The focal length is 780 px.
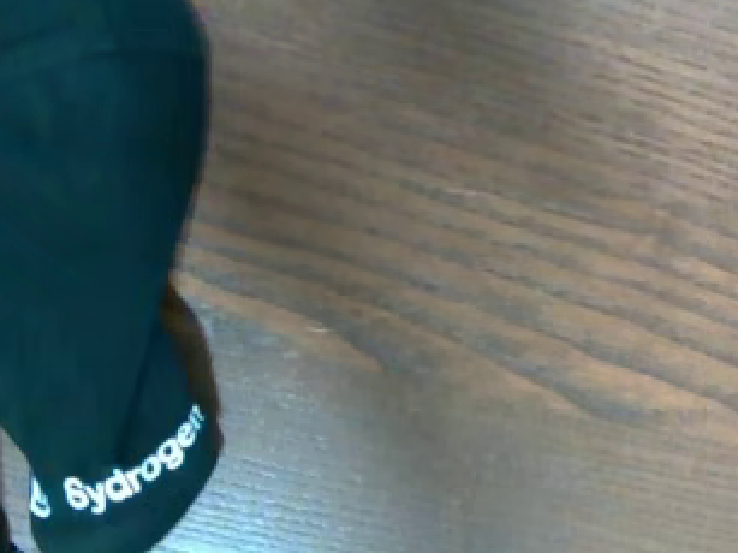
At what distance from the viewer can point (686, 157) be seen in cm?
29.3

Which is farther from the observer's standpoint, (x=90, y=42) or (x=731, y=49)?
(x=731, y=49)

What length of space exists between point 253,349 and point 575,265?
0.12 meters

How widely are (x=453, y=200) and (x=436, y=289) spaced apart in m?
0.03

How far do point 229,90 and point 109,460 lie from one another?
132 millimetres

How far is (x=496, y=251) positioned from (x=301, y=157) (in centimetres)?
7.7

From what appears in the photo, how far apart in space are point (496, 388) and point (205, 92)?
144 mm

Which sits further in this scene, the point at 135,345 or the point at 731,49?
the point at 731,49

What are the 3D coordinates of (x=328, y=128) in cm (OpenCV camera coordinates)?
(-1.4, -5.2, 28.1)

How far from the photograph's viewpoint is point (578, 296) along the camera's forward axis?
281 mm

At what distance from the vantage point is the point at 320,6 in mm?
287

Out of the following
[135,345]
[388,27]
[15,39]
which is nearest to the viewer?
[135,345]

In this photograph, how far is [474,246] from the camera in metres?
0.28

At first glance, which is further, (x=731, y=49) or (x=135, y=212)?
(x=731, y=49)

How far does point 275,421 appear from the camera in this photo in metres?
0.27

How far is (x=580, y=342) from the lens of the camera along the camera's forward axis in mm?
279

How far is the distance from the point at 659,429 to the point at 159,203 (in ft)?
0.63

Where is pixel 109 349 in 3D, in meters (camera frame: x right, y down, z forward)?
(-0.077, 0.022, 0.237)

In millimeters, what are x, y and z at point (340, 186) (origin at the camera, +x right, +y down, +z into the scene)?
(-10, -32, 278)

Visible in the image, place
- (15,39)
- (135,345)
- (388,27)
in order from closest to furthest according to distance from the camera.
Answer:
(135,345) → (15,39) → (388,27)

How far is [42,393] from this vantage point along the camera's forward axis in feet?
0.77

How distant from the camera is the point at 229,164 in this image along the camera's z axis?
27.5cm

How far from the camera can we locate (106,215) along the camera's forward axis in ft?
0.83
